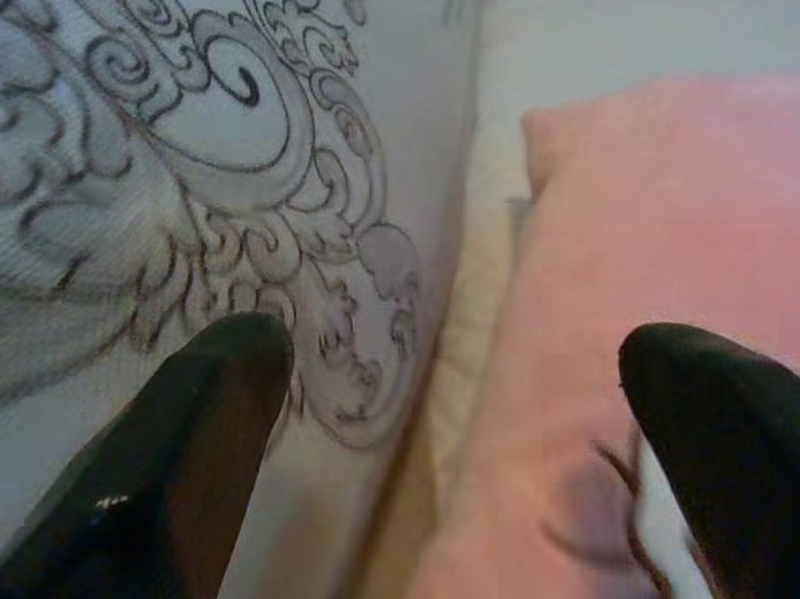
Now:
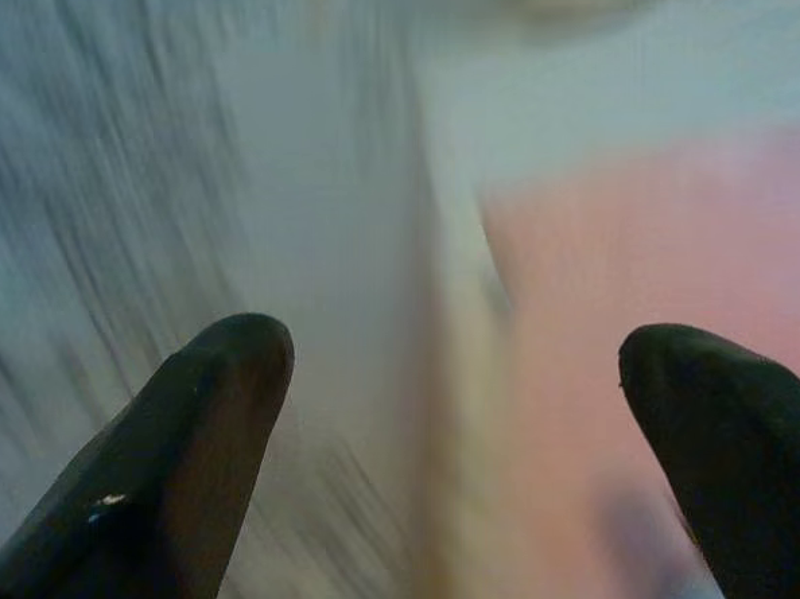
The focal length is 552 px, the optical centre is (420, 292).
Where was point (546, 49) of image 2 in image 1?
out of view
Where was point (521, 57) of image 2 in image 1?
out of view
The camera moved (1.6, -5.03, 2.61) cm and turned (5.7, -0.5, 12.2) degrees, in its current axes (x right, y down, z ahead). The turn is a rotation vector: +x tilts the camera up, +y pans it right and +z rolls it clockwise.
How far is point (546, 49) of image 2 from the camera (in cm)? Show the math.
Match in image 1: out of view, so can't triangulate
Depth by eye ≈ 84.9 cm
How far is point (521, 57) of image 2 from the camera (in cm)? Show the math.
Match in image 1: out of view, so can't triangulate
Depth by eye ≈ 85.6 cm
